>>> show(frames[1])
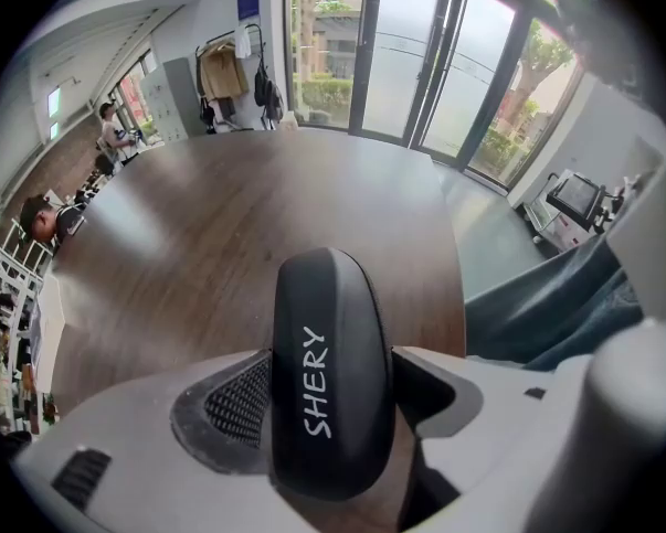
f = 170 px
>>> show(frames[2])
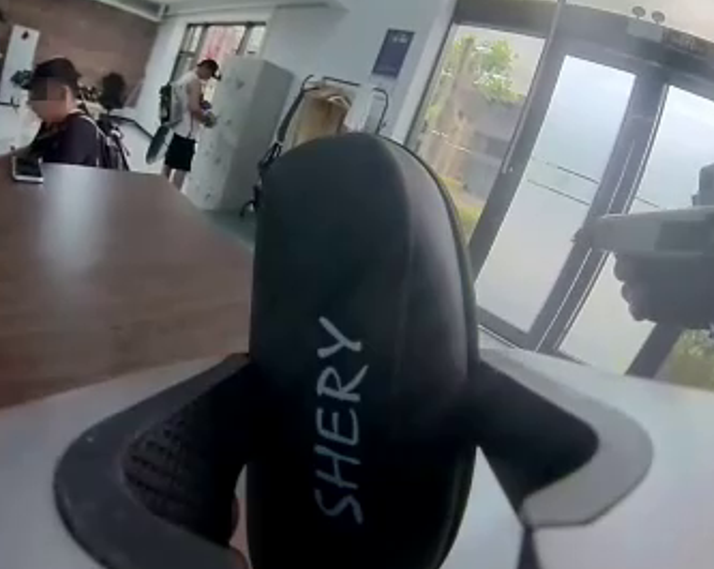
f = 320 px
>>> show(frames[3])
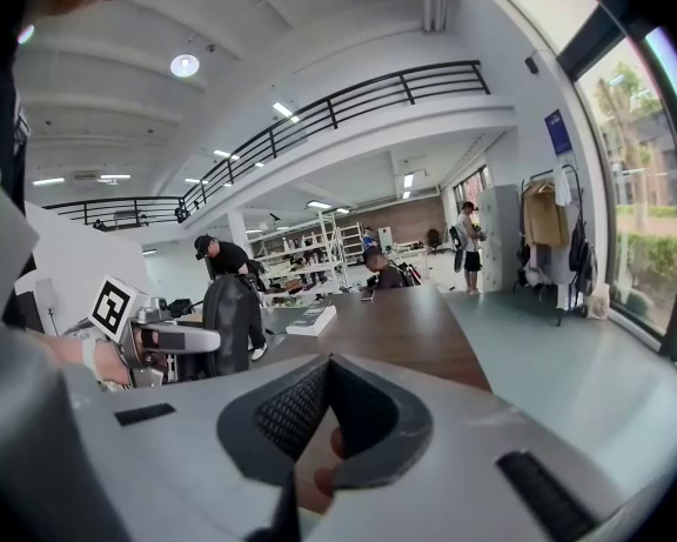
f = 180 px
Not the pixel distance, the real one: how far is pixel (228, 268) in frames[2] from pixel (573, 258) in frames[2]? 237.9 cm
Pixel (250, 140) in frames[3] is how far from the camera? 299.1 cm
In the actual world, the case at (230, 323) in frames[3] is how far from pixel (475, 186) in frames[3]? 572.3 cm
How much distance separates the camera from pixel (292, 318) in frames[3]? 317.3 cm
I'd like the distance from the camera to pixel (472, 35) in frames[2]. 217.4 cm
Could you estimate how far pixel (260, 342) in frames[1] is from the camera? 12.6 cm
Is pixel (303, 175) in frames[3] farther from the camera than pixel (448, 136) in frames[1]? yes
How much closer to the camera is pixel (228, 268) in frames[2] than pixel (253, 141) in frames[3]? 232.6 cm
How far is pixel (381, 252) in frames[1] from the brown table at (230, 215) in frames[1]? 19.6 cm
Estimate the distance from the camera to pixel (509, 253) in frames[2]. 245.1 cm
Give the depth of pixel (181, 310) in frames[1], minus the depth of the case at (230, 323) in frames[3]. -6.5 cm
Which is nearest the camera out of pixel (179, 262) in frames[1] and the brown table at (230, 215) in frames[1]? pixel (179, 262) in frames[1]
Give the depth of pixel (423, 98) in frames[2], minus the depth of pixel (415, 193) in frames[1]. 227.3 cm
